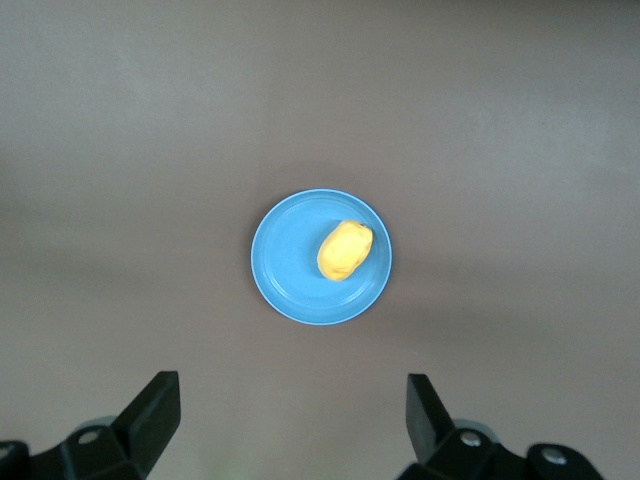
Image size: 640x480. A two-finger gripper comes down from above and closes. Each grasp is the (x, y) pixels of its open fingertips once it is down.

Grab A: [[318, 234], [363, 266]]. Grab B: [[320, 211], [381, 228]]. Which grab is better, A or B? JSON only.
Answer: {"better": "A", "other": "blocked"}

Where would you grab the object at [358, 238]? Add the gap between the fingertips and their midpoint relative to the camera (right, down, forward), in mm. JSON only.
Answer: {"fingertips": [[321, 230], [363, 264]], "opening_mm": 79, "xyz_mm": [29, 9, 553]}

